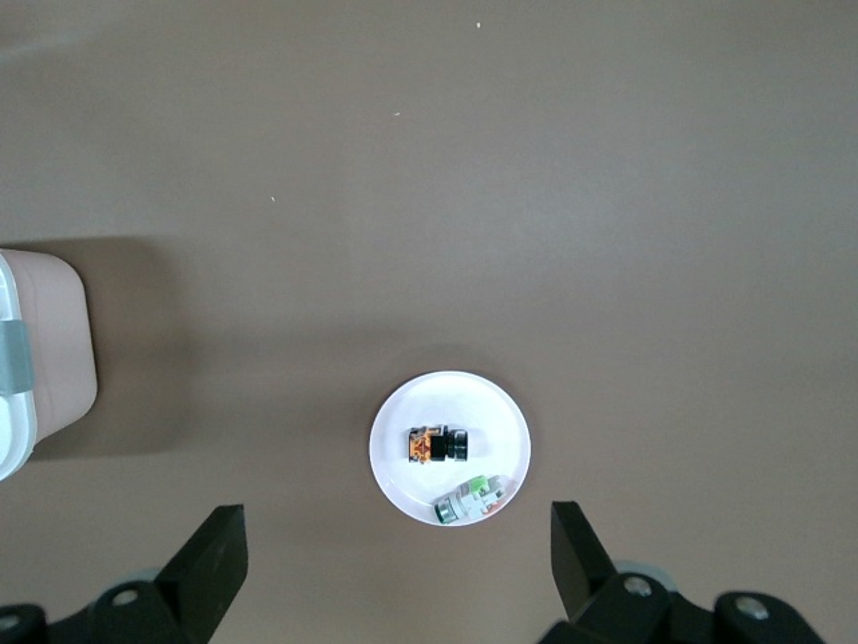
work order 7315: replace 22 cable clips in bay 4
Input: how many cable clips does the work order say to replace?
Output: it says to replace 22 cable clips.
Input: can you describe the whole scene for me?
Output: a mostly empty greyish-brown surface has a round white dish holding two little items, one orange and black and the other whitish with a green patch. a pale pinkish container with a blue-grey clasp is cut off at the left edge and casts a shadow. two black gripper fingers reach in from the bottom corners.
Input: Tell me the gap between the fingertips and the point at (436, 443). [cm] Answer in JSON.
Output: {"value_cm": 42.4}
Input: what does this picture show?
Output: a round white plate with two small objects on it sits on a plain greyish-brown surface, with dark gripper fingers at the bottom and part of a container at the left.
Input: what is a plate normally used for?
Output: holding or serving food
